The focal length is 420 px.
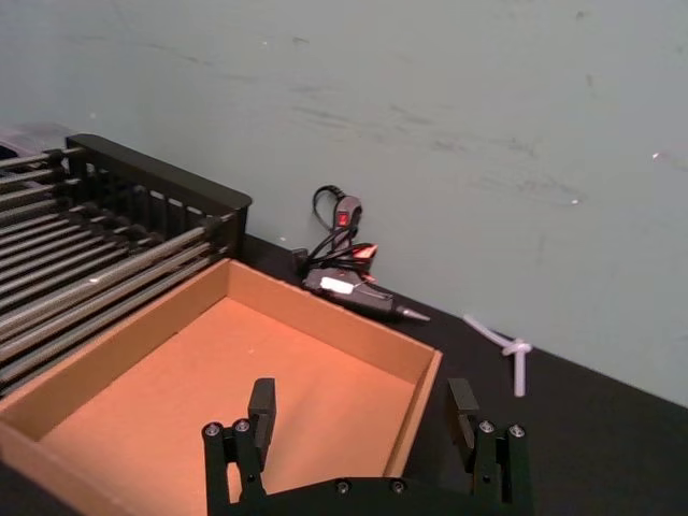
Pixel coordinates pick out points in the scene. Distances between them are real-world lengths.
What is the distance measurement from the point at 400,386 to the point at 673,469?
21.7 centimetres

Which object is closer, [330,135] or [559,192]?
[559,192]

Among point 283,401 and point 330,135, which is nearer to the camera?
point 283,401

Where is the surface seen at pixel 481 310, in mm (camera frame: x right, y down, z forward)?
(136, 46, 428)

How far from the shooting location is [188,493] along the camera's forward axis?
23.4 centimetres

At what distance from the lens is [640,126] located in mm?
314

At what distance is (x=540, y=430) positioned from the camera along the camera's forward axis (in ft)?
1.083

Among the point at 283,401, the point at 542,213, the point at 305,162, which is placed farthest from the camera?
the point at 305,162

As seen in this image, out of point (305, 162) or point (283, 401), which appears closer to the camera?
point (283, 401)

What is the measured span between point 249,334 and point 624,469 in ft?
1.003

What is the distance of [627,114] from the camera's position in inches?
12.38

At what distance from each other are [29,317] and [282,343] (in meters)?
0.177

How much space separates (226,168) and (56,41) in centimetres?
27.0

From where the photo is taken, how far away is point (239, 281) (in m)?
0.378

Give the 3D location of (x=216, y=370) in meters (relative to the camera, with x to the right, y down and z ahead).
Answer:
(-0.097, 0.079, 0.314)

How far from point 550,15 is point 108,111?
49.6 cm

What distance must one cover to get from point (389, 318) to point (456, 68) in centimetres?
22.8

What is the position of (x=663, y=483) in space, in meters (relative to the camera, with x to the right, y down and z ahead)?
(0.233, 0.161, 0.309)

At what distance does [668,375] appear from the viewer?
38.1cm

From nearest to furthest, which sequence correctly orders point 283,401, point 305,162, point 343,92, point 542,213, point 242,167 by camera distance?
point 283,401 < point 542,213 < point 343,92 < point 305,162 < point 242,167

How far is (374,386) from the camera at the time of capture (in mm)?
334

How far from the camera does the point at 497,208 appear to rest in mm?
380

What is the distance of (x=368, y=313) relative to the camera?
408 millimetres
